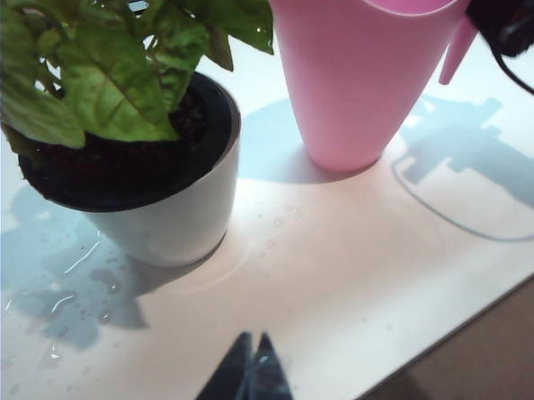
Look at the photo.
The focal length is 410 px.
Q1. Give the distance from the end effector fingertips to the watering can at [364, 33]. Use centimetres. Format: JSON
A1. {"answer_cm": 20.9}

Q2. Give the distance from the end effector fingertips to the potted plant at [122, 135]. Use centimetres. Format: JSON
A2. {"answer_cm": 10.7}

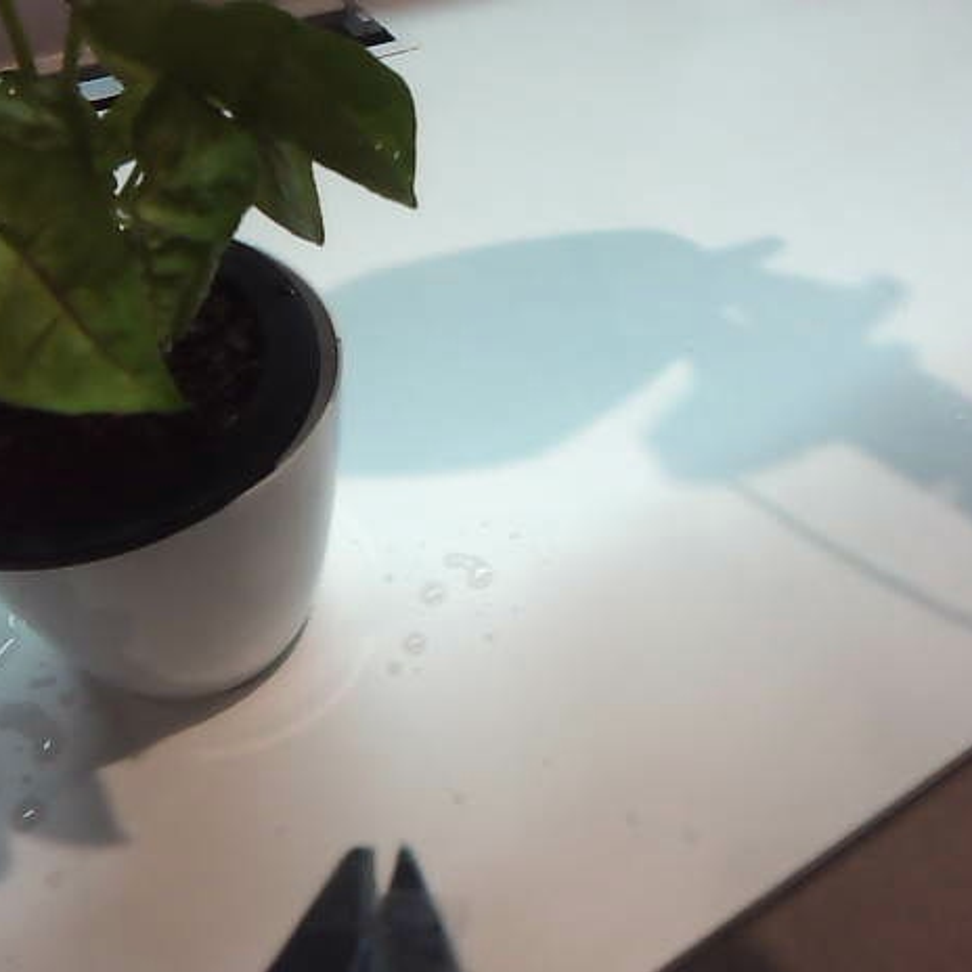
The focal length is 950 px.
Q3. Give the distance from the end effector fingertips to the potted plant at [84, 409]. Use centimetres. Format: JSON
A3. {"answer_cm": 10.2}

